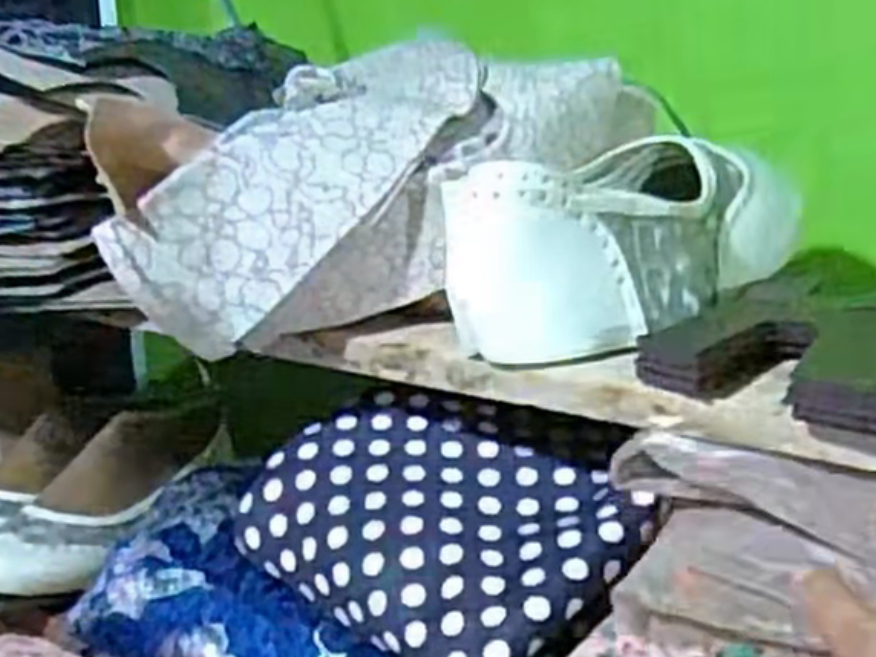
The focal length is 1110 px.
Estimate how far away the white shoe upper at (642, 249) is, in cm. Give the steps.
Edge pixels: (443, 274), (801, 216)
True size ≈ 16.8 cm
Size in the image = √((801 − 443)² + (274 − 216)²) = 363 px
Depth = focal length × true size ÷ size in the image = 1110 × 16.8 ÷ 363 = 51.4 cm
